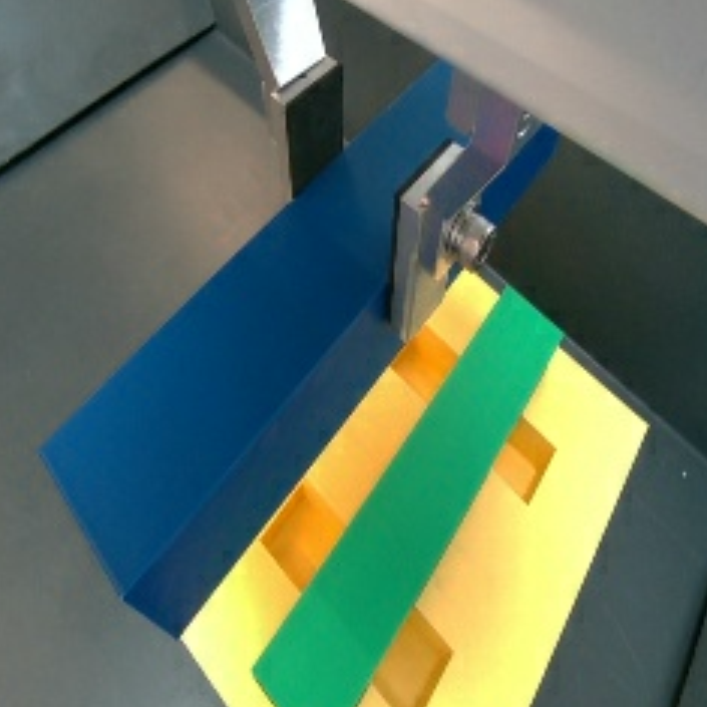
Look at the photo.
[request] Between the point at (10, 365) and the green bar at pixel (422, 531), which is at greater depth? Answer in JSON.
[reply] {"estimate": "point at (10, 365)"}
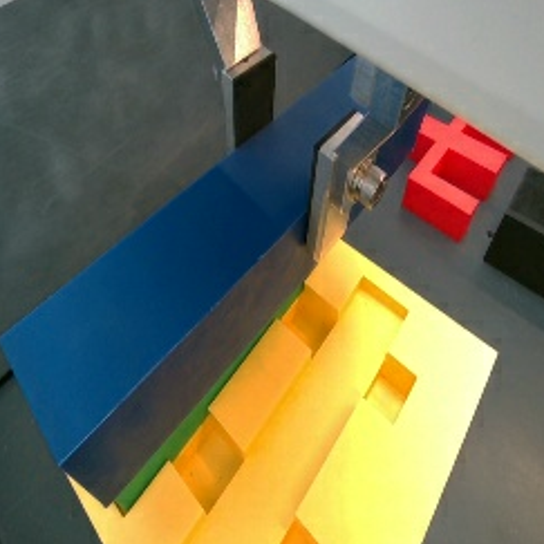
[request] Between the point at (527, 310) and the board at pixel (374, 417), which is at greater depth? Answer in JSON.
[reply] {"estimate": "point at (527, 310)"}
